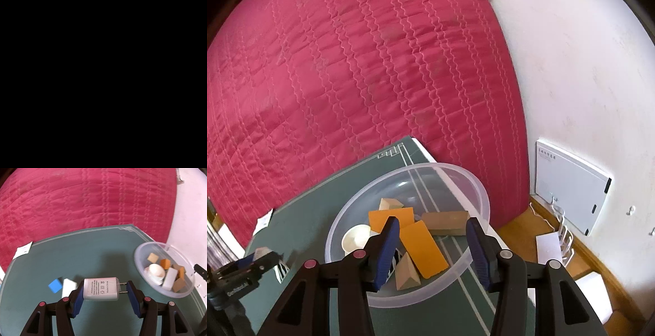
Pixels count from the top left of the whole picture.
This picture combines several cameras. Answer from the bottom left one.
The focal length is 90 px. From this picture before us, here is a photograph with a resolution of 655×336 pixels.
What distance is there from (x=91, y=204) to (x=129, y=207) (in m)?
0.23

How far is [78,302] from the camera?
0.07 meters

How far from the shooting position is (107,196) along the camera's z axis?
0.40m

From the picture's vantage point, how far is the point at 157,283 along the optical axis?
6.96 inches

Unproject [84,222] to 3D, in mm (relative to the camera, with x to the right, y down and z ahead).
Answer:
(-106, -166, 454)

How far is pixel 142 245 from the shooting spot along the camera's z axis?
264 millimetres

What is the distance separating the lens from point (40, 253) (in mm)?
315

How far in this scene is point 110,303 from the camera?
0.16 metres

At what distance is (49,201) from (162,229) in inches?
34.28

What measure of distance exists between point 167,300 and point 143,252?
0.550 ft

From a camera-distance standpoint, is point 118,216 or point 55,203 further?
point 118,216

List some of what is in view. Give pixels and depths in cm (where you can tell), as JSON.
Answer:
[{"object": "paper slip", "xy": [22, 250]}, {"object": "clear plastic bowl", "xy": [135, 259]}, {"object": "white power adapter", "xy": [101, 290], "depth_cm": 9.6}, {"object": "small white cup", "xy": [156, 271], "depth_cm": 18.8}, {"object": "white block", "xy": [68, 287], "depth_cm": 15.9}, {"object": "red quilt", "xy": [92, 196], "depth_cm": 38.4}]

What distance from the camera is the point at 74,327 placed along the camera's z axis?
11.4 centimetres

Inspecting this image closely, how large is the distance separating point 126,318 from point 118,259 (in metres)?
0.18

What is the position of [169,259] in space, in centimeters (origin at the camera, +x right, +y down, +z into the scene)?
(25.1, 2.3, 25.7)

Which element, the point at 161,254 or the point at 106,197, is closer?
the point at 161,254

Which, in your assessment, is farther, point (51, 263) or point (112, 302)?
point (51, 263)

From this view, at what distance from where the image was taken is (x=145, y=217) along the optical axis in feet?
1.73
